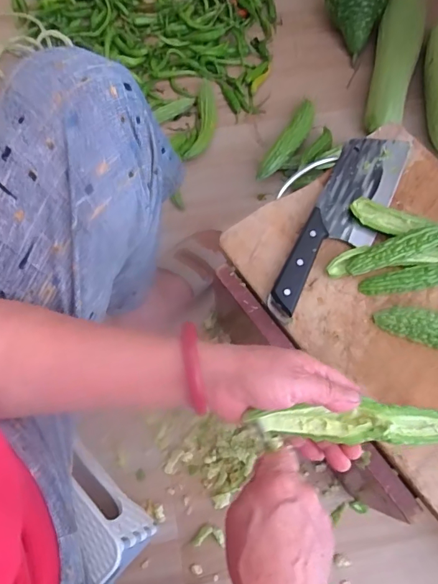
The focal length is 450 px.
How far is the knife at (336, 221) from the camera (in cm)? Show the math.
Opposite edges: (379, 138), (286, 320)
Real size across the view: about 24.5 cm
Apparent size = sqrt((379 - 286)^2 + (320 - 138)^2) = 204 px
Depth = focal length * real size / apparent size = 450 * 24.5 / 204 = 54.0 cm
